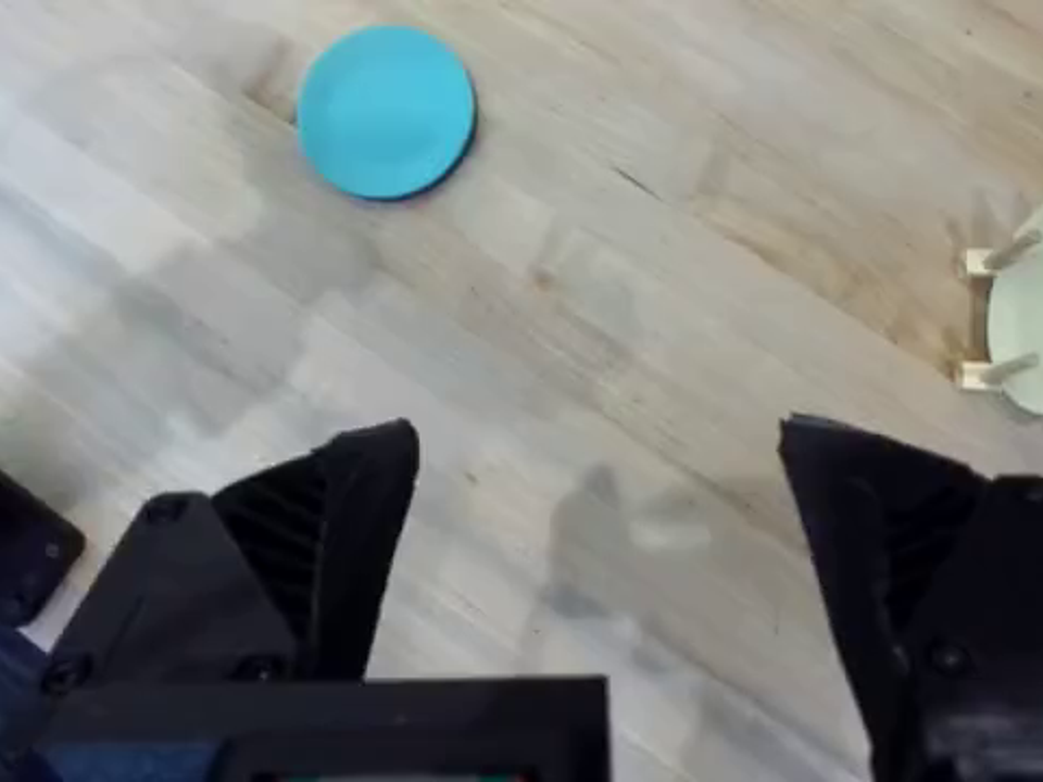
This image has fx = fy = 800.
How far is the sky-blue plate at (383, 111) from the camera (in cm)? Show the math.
Actual span ≈ 11.5 cm
Opposite edges: (298, 112), (474, 112)
Apparent span = 474 - 298 = 176 px
Distance from the camera = focal length · actual span / apparent span = 800 · 11.5 / 176 = 52.3 cm
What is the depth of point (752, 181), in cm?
49.5
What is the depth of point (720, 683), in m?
0.467
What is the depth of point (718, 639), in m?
0.469
